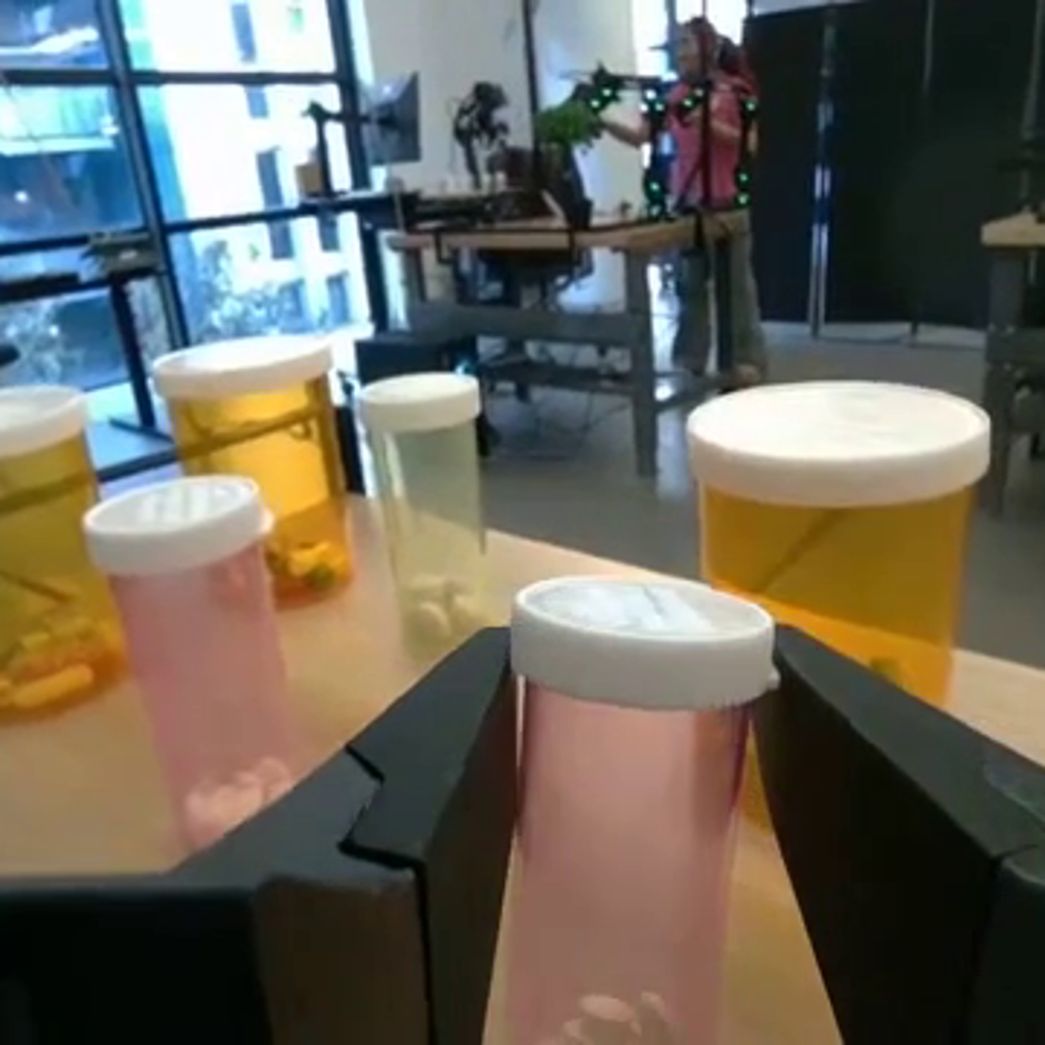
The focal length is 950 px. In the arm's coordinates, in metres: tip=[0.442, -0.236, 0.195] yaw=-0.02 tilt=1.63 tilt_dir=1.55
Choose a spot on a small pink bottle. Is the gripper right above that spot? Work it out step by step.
Small pink bottle: pixel (631, 814)
Going straight down, the gripper lands at: (672, 1030)
Gap right in the image ≈ -0.004 m
Gap up in the image ≈ -0.021 m (as if seen from straight overhead; perspective puts the point's pixel above the landing spot)
Image right, in the arm's axes = (cos(yaw), sin(yaw)) = (cos(-0.02), sin(-0.02)) = (1.000, -0.020)
Image up, in the arm's axes = (-sin(yaw), cos(yaw)) = (0.020, 1.000)
Move = gap right × image right + gap up × image up = -0.004 × (1.000, -0.020) + (-0.021) × (0.020, 1.000) = (-0.004, -0.021) m
New position = tip + move = (0.442, -0.236) + (-0.004, -0.021) = (0.438, -0.257) m
Distance to move = √((-0.004)² + (-0.021)²) = 0.021 m
Lined up (within 0.02 m)? 0.021 ≥ 0.02, so no
